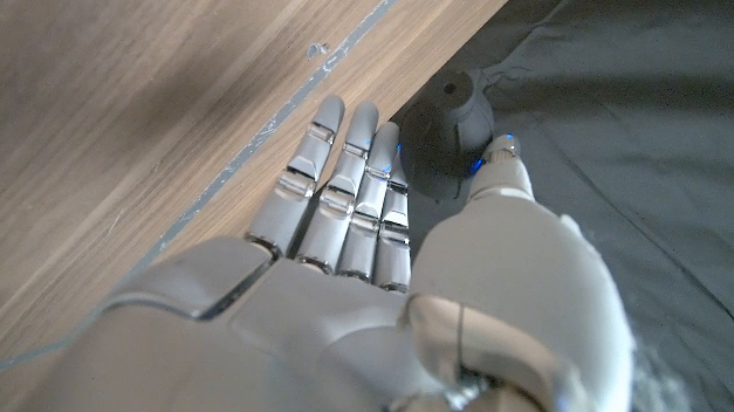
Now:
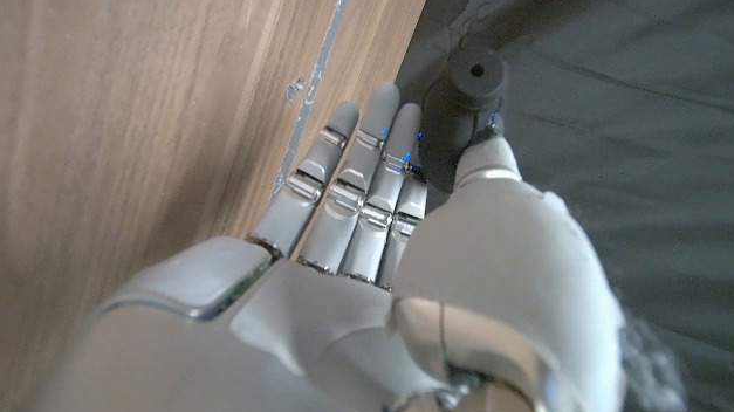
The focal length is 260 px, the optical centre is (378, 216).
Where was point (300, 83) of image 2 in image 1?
[324, 48]
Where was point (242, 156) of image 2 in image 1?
[243, 84]
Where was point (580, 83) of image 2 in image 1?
[567, 175]
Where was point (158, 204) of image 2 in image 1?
[143, 86]
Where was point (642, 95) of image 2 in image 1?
[610, 210]
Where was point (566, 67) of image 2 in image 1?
[562, 156]
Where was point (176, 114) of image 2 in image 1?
[194, 14]
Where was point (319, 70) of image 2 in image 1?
[346, 45]
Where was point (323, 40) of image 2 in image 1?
[361, 21]
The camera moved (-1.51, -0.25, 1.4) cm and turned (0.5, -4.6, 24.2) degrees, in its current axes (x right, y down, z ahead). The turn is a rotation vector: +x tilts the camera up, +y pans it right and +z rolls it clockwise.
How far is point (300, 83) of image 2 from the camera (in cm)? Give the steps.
In image 1: (324, 48)
Lens distortion: small, but non-square pixels can throw off triangulation
Estimated depth ≈ 23.7 cm
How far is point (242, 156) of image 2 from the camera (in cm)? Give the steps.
In image 1: (243, 84)
Lens distortion: small, but non-square pixels can throw off triangulation
Estimated depth ≈ 20.6 cm
